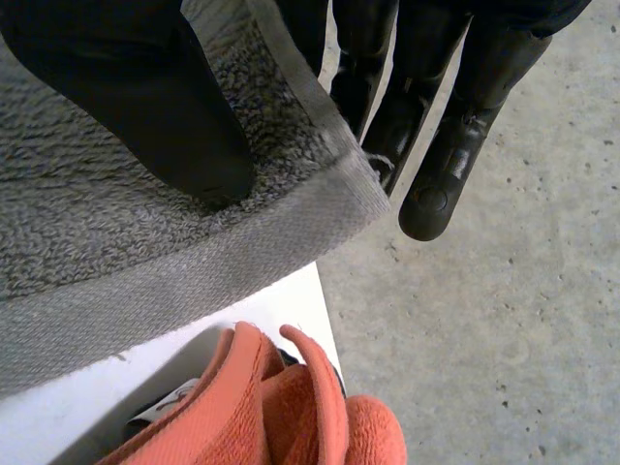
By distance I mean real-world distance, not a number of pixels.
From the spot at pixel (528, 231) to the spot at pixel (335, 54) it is 13 inches.
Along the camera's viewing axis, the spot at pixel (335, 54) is 20 inches out.
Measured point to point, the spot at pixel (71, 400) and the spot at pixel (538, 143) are 20 inches apart.
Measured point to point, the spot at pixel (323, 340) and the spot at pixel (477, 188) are 11 inches apart.
